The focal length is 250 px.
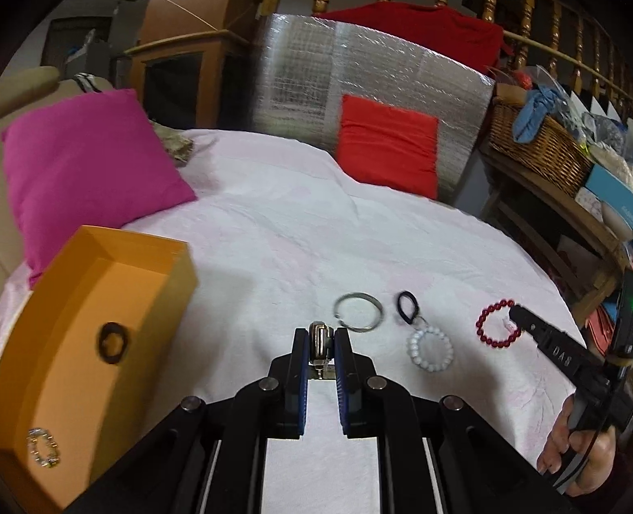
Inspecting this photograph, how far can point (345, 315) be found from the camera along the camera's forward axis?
11.67 inches

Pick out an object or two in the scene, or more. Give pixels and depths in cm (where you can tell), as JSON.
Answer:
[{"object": "red cushion", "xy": [389, 144], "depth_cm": 81.9}, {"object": "orange box", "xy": [166, 273]}, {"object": "white bead bracelet", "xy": [430, 349]}, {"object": "black hair tie", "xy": [407, 307]}, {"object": "metal link bracelet", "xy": [319, 343]}, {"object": "silver bangle", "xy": [358, 311]}]

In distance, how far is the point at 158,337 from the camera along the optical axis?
0.188m

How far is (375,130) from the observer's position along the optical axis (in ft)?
2.733

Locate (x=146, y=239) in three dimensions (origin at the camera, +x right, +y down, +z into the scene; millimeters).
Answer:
(-193, -22, 238)

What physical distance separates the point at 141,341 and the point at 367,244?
36.0cm

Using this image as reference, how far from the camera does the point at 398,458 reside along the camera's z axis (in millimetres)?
44

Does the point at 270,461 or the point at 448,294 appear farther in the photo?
the point at 448,294

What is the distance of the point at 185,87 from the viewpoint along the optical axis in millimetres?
665

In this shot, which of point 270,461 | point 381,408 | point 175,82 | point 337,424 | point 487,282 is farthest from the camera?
point 175,82

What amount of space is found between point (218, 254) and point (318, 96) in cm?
86.4

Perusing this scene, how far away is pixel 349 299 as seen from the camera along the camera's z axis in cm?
31.8

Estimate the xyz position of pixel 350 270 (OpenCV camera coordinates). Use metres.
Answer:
(0.049, 0.019, 0.358)

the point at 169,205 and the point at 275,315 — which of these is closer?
the point at 275,315

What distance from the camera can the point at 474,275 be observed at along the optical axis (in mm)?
409

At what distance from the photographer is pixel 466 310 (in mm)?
328

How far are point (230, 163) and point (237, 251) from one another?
12.73 inches

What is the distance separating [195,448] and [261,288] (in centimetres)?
25.8
